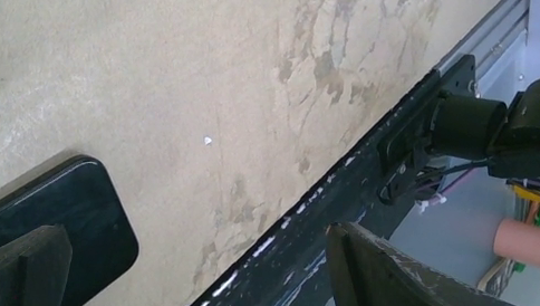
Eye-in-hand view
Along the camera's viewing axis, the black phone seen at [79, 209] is 22.3 cm out.
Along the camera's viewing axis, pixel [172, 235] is 28.5 cm out.
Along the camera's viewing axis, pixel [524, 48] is 72.1 cm out.
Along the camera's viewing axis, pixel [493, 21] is 61.5 cm out.
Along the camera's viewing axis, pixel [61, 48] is 20.7 cm out.
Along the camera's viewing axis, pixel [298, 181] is 37.5 cm out.
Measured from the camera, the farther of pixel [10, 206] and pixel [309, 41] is pixel [309, 41].
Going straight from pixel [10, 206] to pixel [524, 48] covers 72.9 cm.
